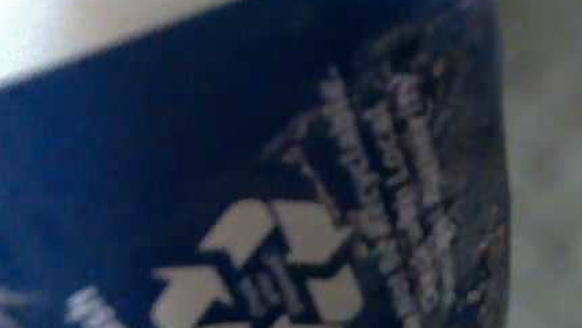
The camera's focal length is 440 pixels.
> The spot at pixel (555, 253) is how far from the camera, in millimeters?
190
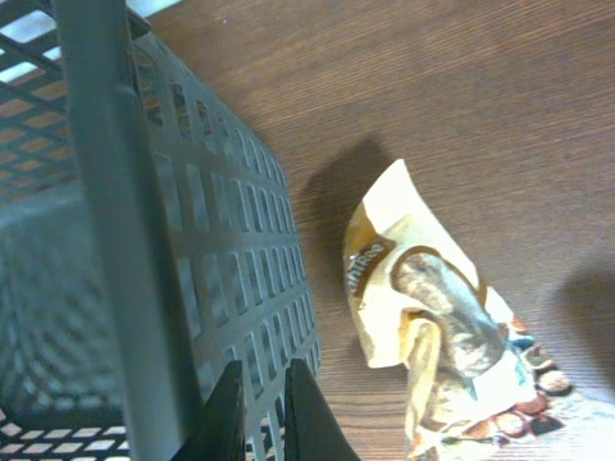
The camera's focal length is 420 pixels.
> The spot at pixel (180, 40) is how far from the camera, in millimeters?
398
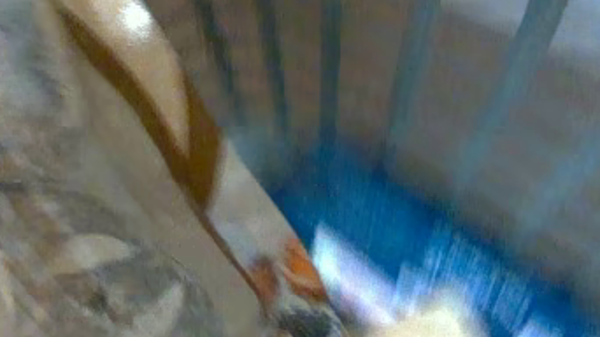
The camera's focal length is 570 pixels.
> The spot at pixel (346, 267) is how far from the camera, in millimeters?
262
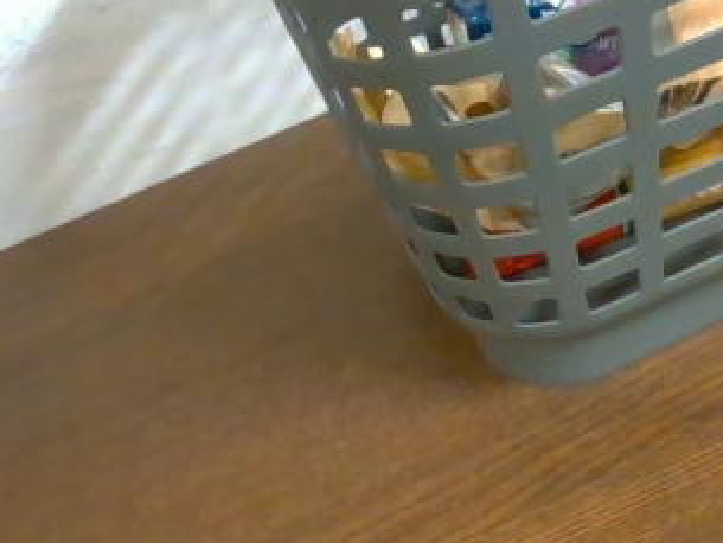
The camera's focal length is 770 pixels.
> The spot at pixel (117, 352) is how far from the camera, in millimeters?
454
